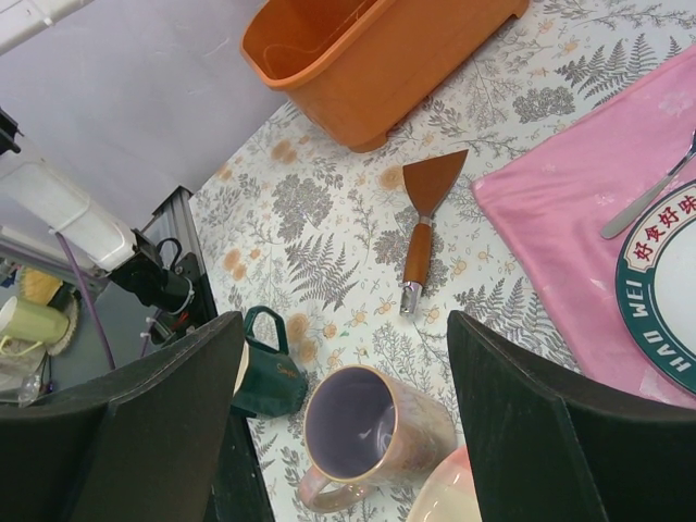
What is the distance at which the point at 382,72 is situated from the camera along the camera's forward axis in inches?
20.66

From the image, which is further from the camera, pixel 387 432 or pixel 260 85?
pixel 260 85

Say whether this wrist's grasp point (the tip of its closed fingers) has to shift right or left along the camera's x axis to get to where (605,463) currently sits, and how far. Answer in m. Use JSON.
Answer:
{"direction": "right", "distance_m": 0.037}

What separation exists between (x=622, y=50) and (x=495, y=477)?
0.531m

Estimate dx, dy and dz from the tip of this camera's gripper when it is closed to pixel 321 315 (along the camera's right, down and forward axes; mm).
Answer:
(-33, 44, 392)

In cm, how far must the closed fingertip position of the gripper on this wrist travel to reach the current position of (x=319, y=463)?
21.5

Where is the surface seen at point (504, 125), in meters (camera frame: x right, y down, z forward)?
(0.186, -0.168, 0.509)

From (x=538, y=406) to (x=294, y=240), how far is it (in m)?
0.573

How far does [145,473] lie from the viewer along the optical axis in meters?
0.079

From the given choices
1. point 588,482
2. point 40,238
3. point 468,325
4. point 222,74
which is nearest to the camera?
point 588,482

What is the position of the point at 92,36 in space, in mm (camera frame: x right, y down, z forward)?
(-419, -376, 692)

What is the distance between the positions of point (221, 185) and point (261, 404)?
52.4cm

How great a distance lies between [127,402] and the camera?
0.072 meters

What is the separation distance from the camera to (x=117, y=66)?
733 millimetres

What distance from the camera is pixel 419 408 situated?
0.341 meters

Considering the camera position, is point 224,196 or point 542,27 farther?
point 224,196

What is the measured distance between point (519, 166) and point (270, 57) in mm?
440

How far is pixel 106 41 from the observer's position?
27.65 inches

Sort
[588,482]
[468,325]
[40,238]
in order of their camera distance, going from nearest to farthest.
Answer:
[588,482] → [468,325] → [40,238]

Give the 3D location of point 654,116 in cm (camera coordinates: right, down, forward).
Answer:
(28.9, -14.1, 40.0)

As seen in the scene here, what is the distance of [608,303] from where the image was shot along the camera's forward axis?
0.354m

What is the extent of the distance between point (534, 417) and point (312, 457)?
0.913 ft

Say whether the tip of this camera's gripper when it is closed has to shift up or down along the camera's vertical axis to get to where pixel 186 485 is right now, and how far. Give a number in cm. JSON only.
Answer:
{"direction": "down", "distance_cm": 3.2}

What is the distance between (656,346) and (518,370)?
11.71 inches

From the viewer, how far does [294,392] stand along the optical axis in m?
0.475

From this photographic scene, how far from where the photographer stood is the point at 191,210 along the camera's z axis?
2.829 ft

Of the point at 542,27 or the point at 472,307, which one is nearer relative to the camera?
the point at 472,307
